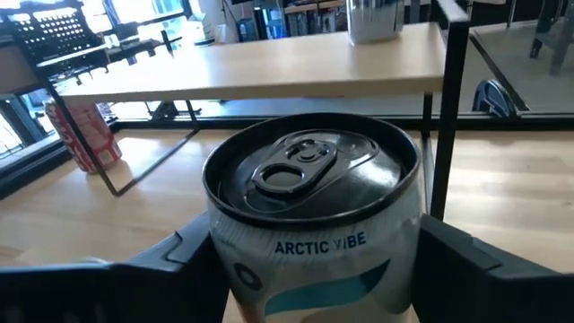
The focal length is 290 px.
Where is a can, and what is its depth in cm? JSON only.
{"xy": [312, 220], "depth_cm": 6.2}
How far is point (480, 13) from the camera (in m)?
4.005
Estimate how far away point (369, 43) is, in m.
0.300
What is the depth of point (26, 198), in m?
0.443
